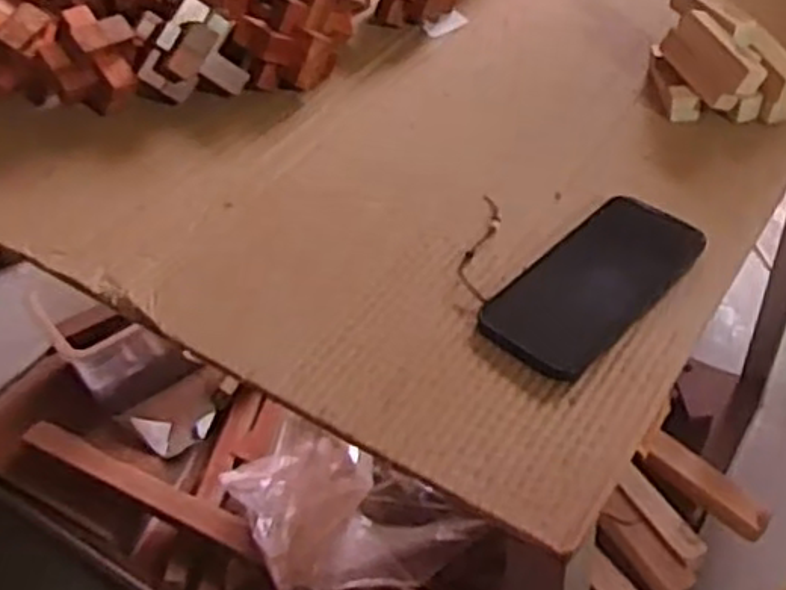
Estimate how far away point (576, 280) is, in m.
0.61
